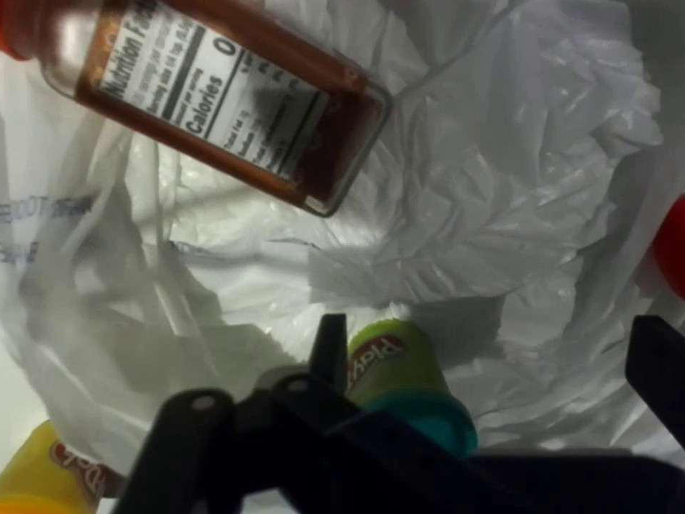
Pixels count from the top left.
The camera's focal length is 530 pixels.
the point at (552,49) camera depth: 16.7 cm
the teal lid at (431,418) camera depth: 17.8 cm
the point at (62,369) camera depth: 16.6 cm
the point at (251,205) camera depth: 19.9 cm
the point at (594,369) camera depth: 22.9 cm
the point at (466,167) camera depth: 18.0 cm
